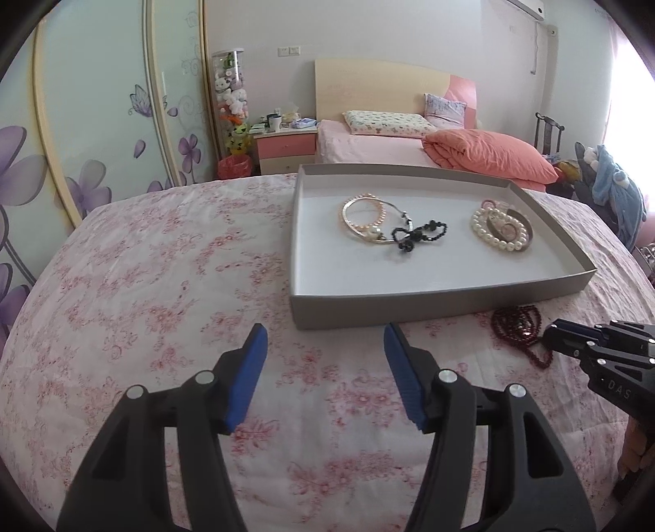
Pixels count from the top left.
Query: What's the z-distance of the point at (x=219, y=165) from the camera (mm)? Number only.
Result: 1649
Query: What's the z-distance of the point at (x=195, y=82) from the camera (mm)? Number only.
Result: 1299
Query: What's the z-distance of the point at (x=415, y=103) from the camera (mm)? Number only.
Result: 1721
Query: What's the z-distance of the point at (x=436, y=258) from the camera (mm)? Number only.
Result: 214
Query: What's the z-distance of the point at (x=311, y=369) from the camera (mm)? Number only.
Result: 144
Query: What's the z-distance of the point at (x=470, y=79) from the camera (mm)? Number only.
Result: 1579
